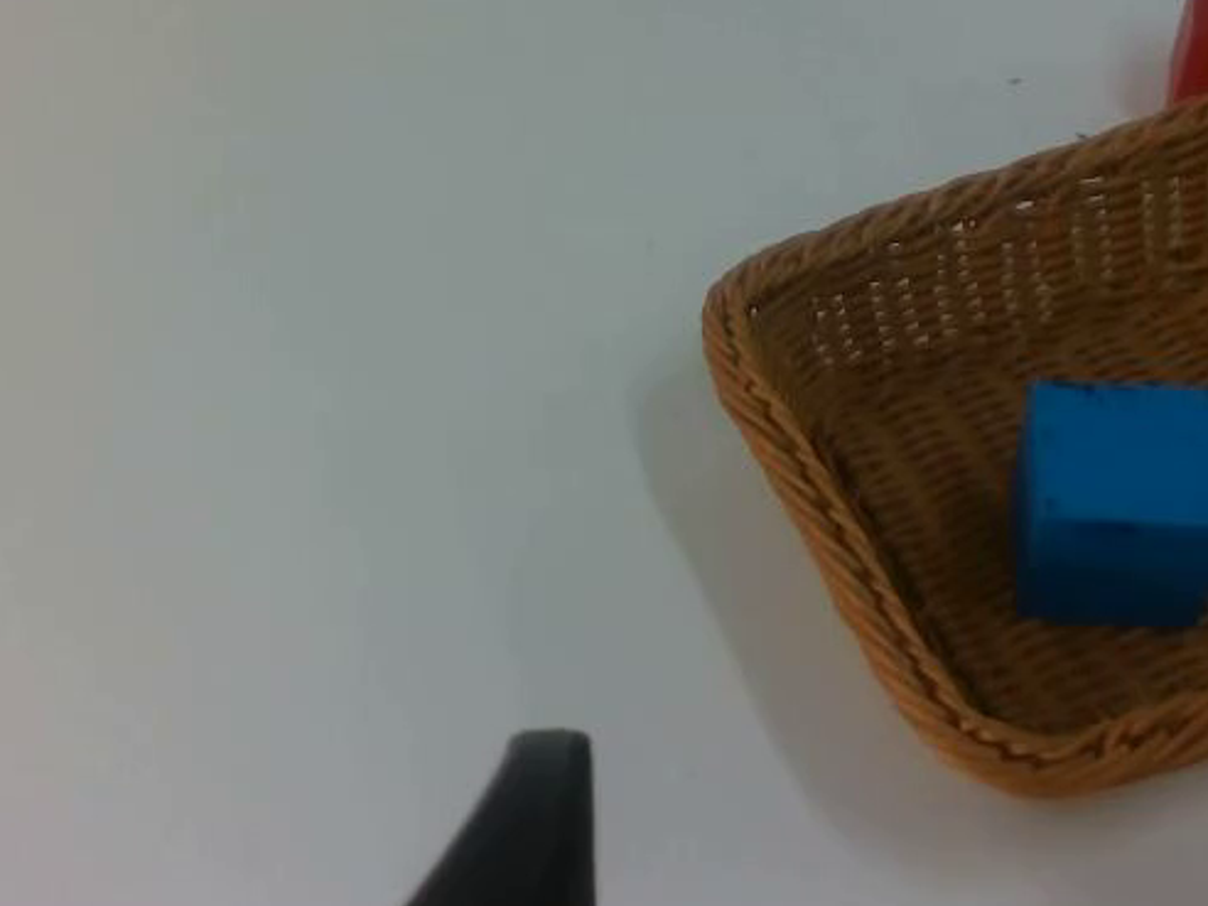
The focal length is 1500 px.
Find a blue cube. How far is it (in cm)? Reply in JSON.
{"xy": [1123, 502], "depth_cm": 40.2}
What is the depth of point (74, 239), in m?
0.59
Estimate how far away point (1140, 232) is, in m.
0.50
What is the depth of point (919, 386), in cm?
49.6
